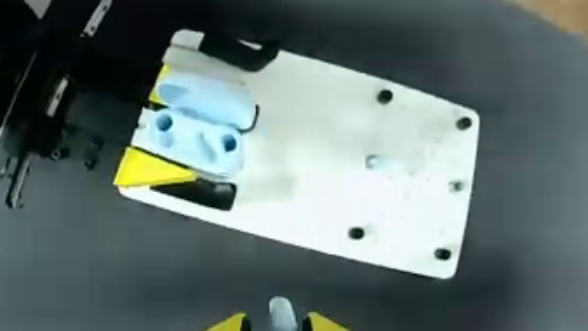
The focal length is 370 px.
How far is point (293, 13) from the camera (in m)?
0.326
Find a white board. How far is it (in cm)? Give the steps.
Location: (307, 185)
Edge pixels: (286, 242), (334, 67)
Span in the image = √((334 - 286)² + (242 - 67)²) = 181 px
True span ≈ 15.6 cm
Distance from the camera = focal length · true span / span in the image = 370 · 15.6 / 181 = 31.9 cm
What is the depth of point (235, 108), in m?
0.166
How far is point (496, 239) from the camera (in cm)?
30.8
